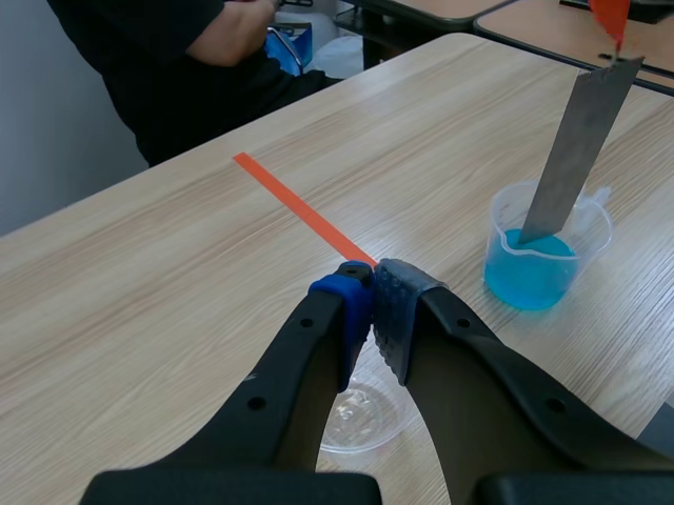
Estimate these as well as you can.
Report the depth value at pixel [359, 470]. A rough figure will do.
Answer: about 12 inches
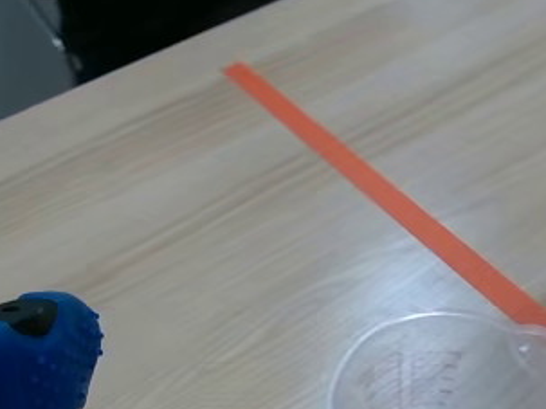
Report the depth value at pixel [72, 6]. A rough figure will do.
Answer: about 36 inches
